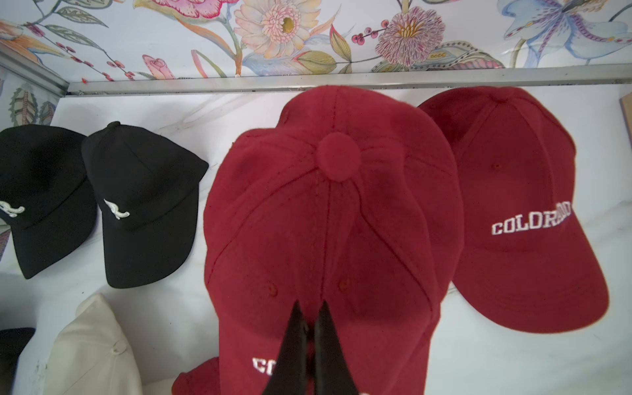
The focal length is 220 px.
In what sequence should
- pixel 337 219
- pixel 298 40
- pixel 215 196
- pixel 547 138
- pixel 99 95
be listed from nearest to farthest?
pixel 337 219, pixel 215 196, pixel 547 138, pixel 298 40, pixel 99 95

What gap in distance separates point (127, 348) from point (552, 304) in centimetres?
47.0

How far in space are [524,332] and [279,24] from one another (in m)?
0.47

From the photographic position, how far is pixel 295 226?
9.1cm

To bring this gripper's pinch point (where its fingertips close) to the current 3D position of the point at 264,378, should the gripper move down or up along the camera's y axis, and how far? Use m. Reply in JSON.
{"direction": "down", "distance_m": 0.028}

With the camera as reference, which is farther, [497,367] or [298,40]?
[298,40]

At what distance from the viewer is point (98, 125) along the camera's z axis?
426 mm

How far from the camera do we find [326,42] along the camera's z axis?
0.34 metres

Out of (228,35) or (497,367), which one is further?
(228,35)

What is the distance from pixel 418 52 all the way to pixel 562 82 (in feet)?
0.66

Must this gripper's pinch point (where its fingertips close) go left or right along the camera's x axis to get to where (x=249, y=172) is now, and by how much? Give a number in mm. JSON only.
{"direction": "left", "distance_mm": 30}

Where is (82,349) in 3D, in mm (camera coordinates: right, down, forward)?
(-255, 169, 249)

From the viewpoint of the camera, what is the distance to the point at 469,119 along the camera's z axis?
0.23 m

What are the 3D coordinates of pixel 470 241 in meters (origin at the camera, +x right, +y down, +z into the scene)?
(0.183, 0.055, 0.250)

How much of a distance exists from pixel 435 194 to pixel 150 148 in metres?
0.33

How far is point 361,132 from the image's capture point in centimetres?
10.9

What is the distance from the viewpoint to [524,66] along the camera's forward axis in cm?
32.9

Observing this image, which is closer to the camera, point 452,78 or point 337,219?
point 337,219

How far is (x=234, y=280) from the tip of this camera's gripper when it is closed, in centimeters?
3.7

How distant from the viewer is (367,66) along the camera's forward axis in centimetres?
36.7

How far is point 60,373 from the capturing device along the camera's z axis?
0.24 m

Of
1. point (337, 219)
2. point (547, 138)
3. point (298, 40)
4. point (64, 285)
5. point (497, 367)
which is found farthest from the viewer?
point (64, 285)

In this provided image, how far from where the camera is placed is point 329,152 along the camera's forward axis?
0.09m

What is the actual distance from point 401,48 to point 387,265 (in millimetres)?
348

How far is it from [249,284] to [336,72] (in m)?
0.37

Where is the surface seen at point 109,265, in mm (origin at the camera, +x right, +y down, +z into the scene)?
(-303, 109, 336)

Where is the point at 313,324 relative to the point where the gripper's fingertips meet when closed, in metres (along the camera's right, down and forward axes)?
(0.001, -0.002, -0.011)
